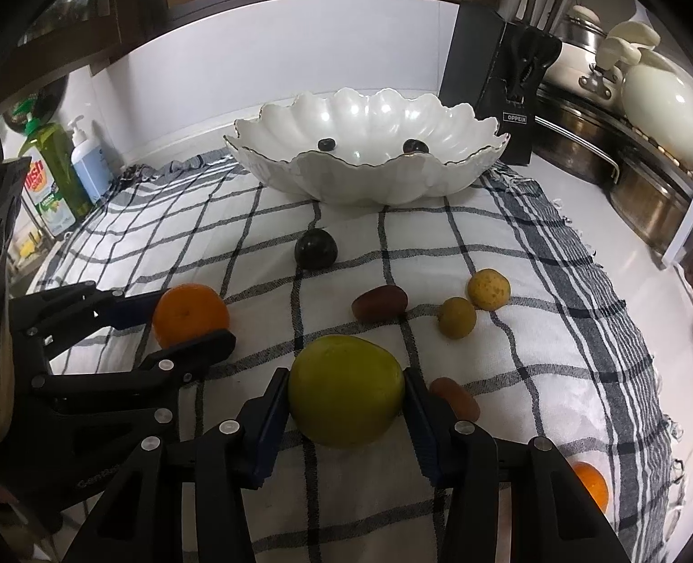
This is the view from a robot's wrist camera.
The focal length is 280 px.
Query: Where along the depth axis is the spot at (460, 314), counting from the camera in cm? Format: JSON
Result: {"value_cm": 13.8}
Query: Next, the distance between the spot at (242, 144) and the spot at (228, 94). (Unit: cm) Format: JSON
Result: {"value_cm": 21.0}
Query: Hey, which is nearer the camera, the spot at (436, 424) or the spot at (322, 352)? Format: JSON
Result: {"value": "spot at (436, 424)"}
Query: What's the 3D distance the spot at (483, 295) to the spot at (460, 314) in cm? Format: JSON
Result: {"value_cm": 2.5}
